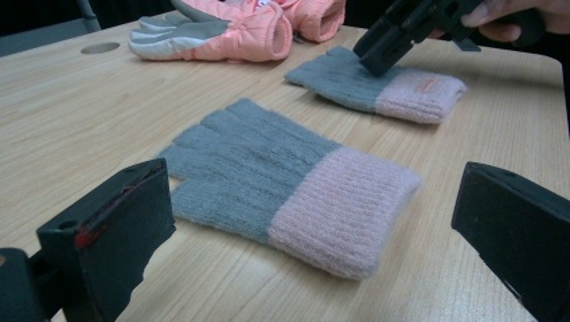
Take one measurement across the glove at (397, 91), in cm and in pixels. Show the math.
Real size ≈ 14.7 cm
Edge pixels: (302, 65), (452, 106)
Apparent size = √((452 - 302)² + (106 - 65)²) = 156 px
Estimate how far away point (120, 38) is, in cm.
43.5
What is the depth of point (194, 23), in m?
0.343
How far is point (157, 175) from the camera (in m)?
0.085
